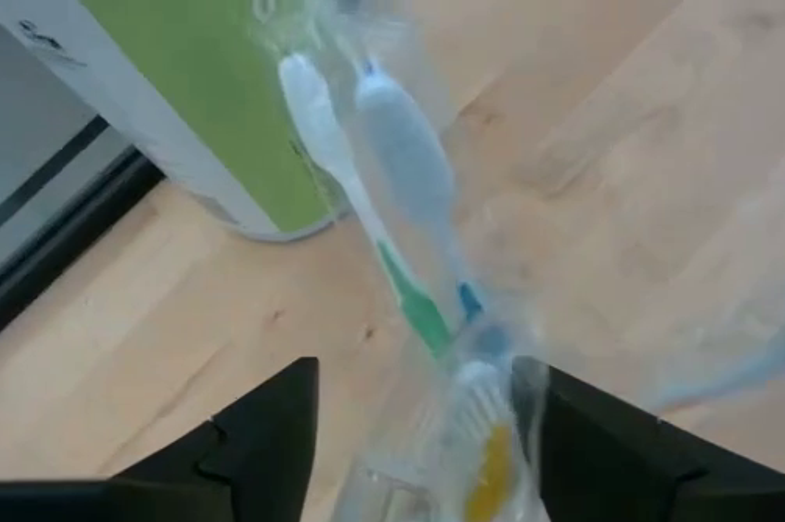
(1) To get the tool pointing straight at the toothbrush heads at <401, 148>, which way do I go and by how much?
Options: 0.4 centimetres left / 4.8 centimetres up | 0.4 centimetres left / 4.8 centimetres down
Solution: 0.4 centimetres left / 4.8 centimetres up
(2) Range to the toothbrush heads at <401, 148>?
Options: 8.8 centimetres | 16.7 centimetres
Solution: 8.8 centimetres
